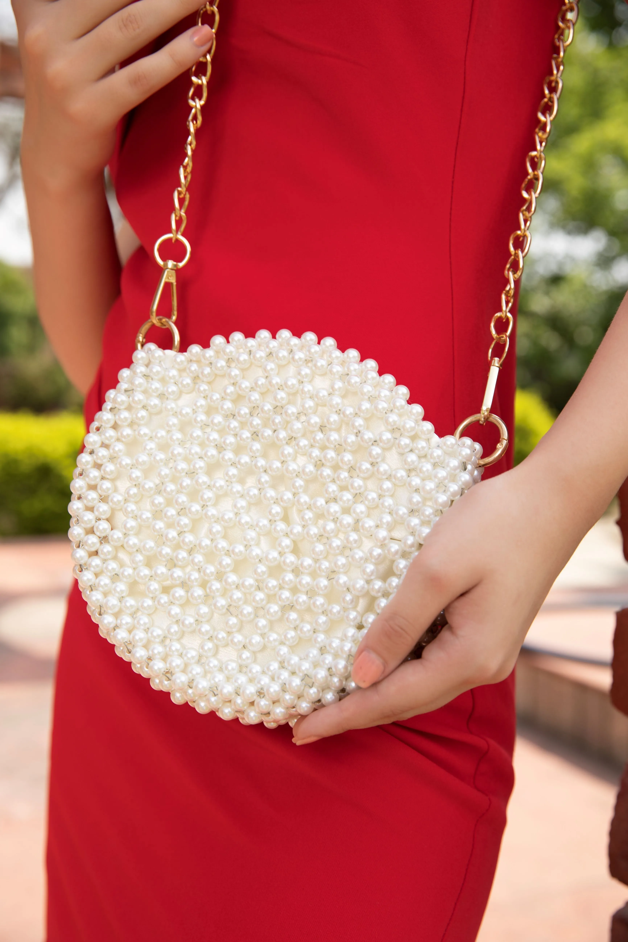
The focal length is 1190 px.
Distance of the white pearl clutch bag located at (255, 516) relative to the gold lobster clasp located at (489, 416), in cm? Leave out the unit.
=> 11.2
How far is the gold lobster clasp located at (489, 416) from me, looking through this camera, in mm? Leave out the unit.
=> 512
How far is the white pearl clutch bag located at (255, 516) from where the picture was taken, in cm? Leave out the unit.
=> 52.7
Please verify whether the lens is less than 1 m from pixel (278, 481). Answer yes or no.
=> yes
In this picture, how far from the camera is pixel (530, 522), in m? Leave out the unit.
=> 0.472
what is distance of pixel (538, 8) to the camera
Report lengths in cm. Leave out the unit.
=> 54.5
